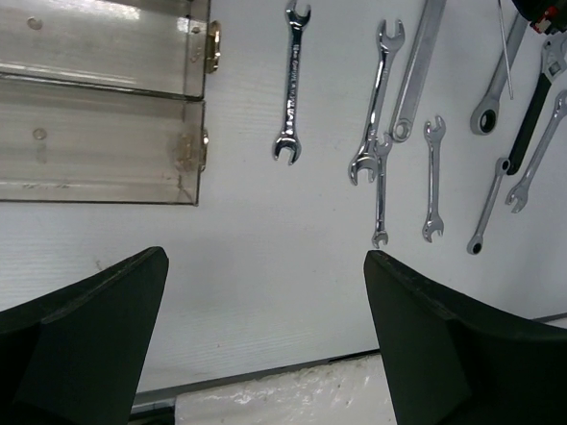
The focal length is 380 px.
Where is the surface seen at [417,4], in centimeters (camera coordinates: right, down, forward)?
(14.0, -21.7, 38.9)

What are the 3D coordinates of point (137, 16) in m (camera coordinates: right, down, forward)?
(-0.113, -0.152, 0.289)

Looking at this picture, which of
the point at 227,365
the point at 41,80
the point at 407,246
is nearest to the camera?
the point at 41,80

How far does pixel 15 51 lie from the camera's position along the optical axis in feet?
0.87

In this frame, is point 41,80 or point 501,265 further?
point 501,265

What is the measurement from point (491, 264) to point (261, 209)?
383 millimetres

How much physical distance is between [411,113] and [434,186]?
0.10 metres

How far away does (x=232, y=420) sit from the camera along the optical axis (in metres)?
0.43

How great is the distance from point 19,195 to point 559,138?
0.67 metres

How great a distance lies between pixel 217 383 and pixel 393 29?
0.42 m

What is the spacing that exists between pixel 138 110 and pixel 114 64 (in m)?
0.04

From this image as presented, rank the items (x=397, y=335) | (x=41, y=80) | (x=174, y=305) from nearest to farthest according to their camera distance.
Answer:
(x=397, y=335), (x=41, y=80), (x=174, y=305)

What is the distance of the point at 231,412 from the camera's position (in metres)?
0.43

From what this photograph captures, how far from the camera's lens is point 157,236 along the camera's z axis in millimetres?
342

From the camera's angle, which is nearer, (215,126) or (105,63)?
(105,63)

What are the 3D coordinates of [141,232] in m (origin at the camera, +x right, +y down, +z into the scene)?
(-0.127, 0.018, 0.336)

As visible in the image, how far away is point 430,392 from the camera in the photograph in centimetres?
8.9

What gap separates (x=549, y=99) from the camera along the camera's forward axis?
51.4 centimetres

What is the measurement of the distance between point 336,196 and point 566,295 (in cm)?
54.3

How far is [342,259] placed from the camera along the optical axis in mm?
437

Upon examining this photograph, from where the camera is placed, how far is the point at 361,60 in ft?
1.25

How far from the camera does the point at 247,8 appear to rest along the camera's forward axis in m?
0.32

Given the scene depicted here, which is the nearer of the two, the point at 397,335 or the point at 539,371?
the point at 539,371
